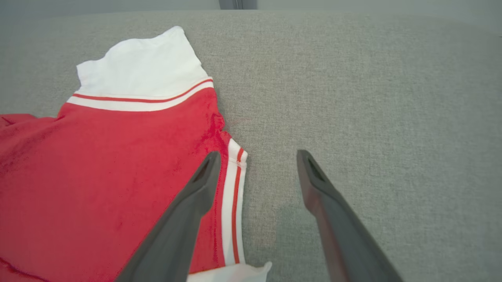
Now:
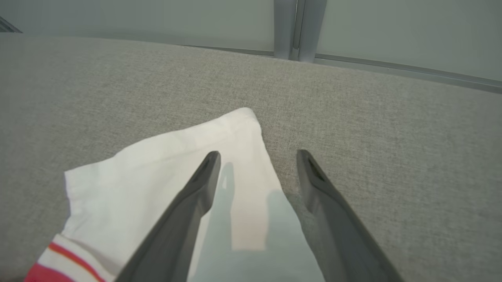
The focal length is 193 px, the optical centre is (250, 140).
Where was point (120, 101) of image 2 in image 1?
[105, 34]
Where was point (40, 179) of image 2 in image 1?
[59, 80]
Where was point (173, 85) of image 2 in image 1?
[140, 21]
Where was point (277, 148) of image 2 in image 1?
[205, 41]
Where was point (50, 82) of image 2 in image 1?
[52, 34]
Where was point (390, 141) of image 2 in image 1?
[271, 29]
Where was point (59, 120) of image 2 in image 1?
[65, 51]
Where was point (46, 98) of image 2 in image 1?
[52, 42]
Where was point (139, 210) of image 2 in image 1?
[125, 80]
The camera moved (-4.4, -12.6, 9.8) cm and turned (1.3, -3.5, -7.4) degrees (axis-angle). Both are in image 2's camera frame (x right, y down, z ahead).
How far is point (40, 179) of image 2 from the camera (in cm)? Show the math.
Match in image 1: (59, 80)
Lens distortion: too large to triangulate
Depth by eye: about 14.3 cm
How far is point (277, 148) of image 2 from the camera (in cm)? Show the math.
Match in image 1: (205, 41)
Lens distortion: small
Without the rotation = (205, 41) rotated by (-1.3, 3.5, 7.4) degrees = (230, 43)
Disparity in y = 43 - 148 = -105 px
Pixels from centre = 43 - 140 = -97 px
Depth = (focal length * move down - pixels from centre * move ahead) / disparity = (193 * (-12.6) - (-97) * 9.8) / (-105) = (-2431.8 - (-950.6)) / (-105) = -1481.2 / (-105) = 14.1 cm
